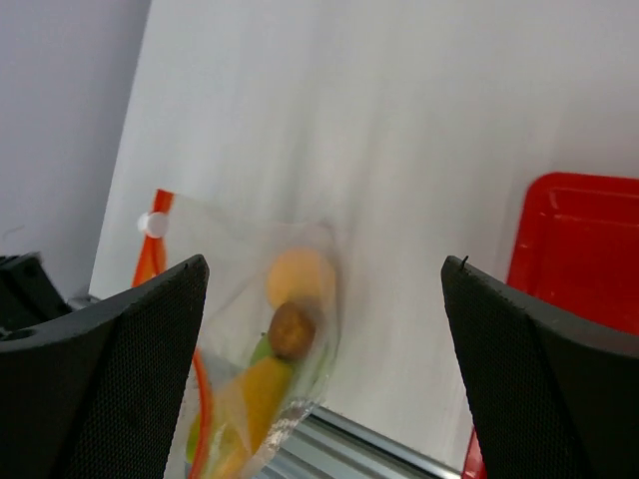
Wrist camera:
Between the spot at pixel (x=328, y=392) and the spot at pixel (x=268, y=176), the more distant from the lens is the spot at pixel (x=268, y=176).
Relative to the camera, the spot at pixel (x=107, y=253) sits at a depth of 71.2 cm.
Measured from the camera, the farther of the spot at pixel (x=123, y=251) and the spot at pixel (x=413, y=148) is the spot at pixel (x=123, y=251).
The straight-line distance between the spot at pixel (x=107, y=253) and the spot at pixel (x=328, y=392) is 50.8 cm.
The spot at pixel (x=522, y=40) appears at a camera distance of 38.4 cm.
